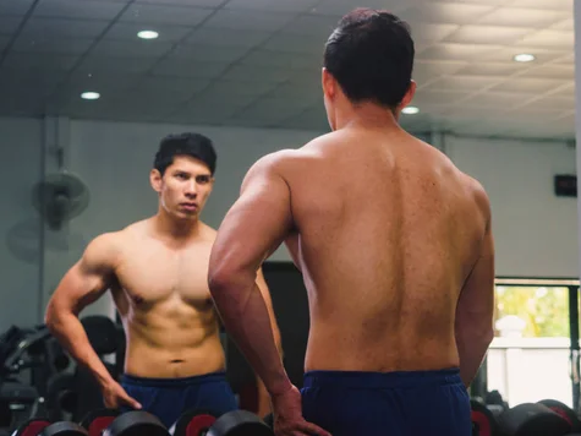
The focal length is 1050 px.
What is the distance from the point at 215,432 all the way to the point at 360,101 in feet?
4.91

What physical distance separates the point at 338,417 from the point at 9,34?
328cm

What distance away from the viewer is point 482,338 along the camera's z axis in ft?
6.68

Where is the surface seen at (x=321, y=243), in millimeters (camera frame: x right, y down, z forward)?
(52, 43, 1788)

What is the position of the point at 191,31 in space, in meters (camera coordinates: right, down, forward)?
(-0.45, -0.85, 4.74)

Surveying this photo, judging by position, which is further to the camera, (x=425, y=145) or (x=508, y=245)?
(x=508, y=245)

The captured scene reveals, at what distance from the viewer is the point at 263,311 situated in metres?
1.77

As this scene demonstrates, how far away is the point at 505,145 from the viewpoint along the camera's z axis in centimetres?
512

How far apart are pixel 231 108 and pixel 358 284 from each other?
303cm

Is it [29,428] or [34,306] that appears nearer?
[29,428]

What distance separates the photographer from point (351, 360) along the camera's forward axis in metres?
1.78

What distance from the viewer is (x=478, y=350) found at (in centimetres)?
204

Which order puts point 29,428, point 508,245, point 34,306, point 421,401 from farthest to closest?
point 508,245, point 34,306, point 29,428, point 421,401

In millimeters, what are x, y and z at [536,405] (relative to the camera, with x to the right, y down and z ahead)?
(831, 635, 3551)

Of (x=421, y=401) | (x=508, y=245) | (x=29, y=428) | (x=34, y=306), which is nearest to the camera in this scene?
(x=421, y=401)

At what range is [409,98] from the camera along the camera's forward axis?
1953mm

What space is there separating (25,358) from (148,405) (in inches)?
38.4

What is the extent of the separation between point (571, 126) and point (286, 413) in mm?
3493

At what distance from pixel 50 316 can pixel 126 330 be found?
379 mm

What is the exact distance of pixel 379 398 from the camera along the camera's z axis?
5.78 feet

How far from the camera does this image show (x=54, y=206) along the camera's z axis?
15.0ft

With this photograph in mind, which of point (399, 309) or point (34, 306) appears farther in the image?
point (34, 306)

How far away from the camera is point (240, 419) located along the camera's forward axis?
121 inches
